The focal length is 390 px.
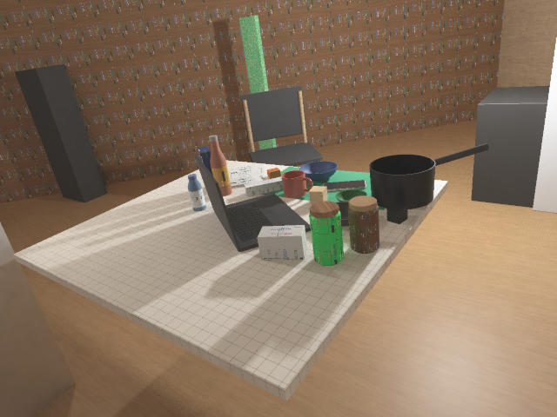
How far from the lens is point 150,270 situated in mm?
1079

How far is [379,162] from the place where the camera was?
1.329 metres

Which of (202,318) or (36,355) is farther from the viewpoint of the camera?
(36,355)

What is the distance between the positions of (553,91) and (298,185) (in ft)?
5.496

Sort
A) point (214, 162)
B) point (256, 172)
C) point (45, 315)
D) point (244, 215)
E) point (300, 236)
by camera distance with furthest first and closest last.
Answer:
point (45, 315)
point (256, 172)
point (214, 162)
point (244, 215)
point (300, 236)

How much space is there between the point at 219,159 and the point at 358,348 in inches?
36.61

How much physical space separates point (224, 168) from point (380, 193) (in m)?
0.591

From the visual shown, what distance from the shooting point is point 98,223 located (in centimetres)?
143.8

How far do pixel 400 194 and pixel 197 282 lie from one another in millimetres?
647

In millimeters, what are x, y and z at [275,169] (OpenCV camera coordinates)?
(-13, -161, 1638)

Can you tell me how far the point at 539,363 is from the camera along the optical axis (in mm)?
1406

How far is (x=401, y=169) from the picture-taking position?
1.350m

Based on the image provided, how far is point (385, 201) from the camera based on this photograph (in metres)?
1.223

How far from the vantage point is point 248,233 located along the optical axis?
1.176m

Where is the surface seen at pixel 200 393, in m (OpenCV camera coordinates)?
(-0.294, 0.701, 1.485)

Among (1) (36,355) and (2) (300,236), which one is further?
(1) (36,355)

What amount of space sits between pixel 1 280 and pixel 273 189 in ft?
3.255

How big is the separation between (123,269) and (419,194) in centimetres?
88.9

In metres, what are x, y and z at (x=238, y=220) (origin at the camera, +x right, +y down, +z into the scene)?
(-0.128, 0.038, 1.269)

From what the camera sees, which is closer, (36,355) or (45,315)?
(36,355)

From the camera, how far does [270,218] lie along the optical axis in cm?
125.2

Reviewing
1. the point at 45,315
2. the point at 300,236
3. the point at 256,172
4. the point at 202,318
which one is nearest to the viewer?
the point at 202,318

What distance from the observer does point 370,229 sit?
97.6 centimetres
